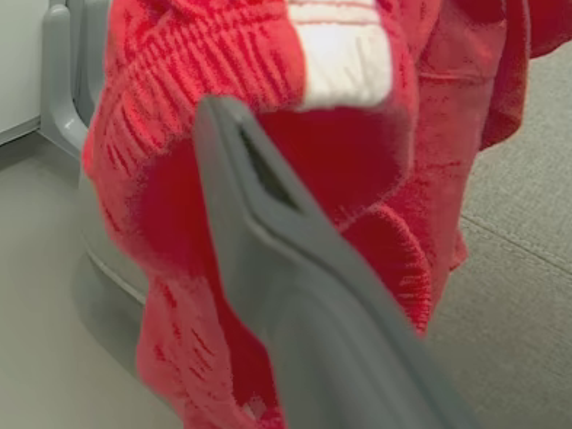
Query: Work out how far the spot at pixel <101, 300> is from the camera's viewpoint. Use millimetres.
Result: about 792 mm
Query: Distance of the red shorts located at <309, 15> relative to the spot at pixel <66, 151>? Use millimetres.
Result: about 886 mm
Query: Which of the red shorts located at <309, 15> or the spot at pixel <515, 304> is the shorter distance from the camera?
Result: the red shorts located at <309, 15>
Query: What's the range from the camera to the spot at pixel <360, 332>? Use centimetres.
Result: about 8.0 cm
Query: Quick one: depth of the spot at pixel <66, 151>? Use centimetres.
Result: about 97.2 cm
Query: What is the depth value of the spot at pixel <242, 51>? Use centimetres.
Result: about 13.5 cm
